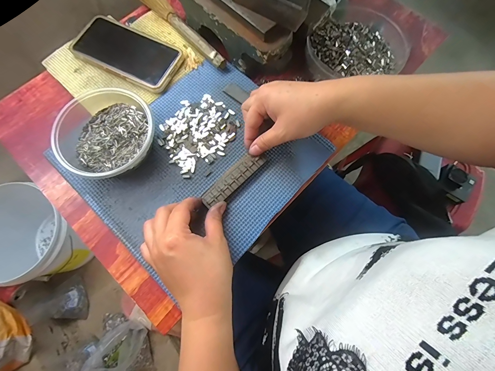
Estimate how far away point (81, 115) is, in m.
0.29
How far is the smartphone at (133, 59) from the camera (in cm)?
37.6
